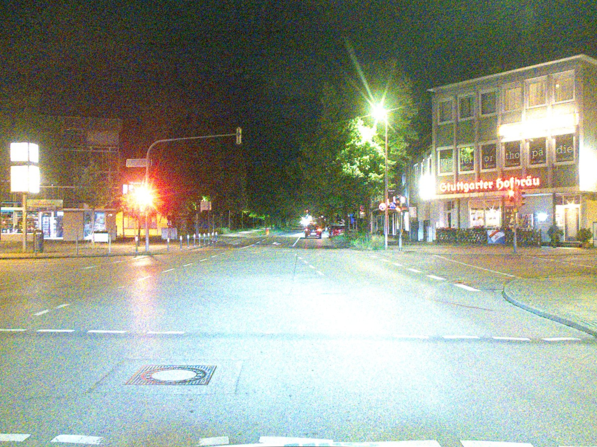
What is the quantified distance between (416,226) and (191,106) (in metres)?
25.7

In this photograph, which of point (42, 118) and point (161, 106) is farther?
point (161, 106)

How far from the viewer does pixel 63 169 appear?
152 feet

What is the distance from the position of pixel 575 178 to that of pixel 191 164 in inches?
1377

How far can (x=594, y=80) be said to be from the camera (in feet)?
112

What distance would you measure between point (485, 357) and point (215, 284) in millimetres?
9092

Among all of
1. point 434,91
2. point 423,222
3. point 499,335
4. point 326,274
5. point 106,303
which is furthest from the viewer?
point 423,222

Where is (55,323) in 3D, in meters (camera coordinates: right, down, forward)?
(-3.67, 1.44, 9.11)

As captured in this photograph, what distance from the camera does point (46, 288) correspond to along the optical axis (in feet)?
47.6

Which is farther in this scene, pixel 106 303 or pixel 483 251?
pixel 483 251

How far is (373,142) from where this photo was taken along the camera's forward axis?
4191 cm

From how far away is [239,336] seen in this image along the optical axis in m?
8.13

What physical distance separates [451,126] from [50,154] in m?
29.7

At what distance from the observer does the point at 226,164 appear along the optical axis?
6754cm

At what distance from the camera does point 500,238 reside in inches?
1452

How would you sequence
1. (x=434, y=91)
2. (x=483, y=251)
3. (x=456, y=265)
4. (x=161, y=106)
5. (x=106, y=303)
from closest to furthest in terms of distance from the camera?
(x=106, y=303)
(x=456, y=265)
(x=483, y=251)
(x=434, y=91)
(x=161, y=106)

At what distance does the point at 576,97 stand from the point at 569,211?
754cm

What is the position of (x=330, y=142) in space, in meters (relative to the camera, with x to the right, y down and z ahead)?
(2.19, -5.28, 41.00)

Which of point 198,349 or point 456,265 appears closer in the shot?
point 198,349

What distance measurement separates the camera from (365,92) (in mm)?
40419

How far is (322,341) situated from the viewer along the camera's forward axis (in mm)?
7791

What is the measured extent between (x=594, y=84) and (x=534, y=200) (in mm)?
7428

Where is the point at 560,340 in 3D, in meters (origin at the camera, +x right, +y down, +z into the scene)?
(3.56, 1.52, 8.18)
